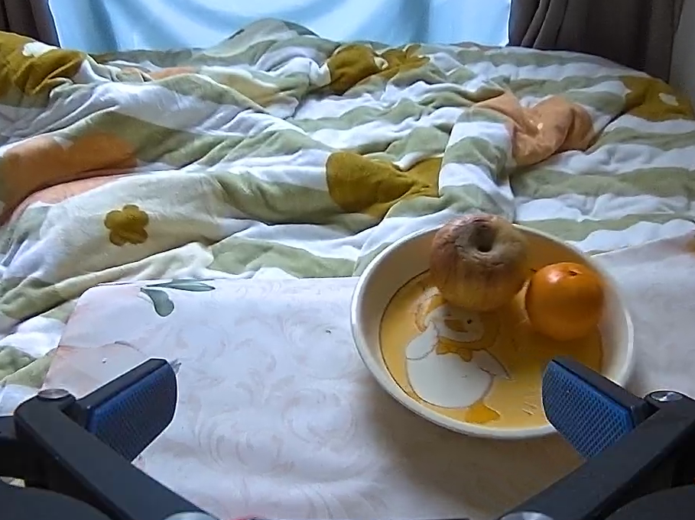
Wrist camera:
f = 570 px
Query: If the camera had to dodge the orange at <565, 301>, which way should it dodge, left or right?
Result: Left
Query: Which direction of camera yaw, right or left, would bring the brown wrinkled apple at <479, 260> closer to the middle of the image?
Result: Right
